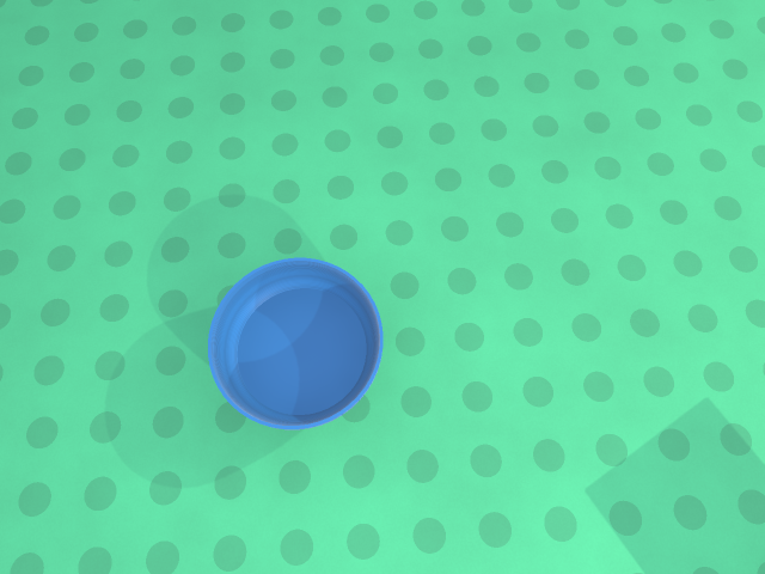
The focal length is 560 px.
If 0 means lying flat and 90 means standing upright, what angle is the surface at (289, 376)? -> Roughly 0°.
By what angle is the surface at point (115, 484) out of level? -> Roughly 0°.
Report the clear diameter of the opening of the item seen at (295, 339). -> Roughly 0.070 meters.
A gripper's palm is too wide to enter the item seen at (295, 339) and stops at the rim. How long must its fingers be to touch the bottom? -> Roughly 0.019 meters.
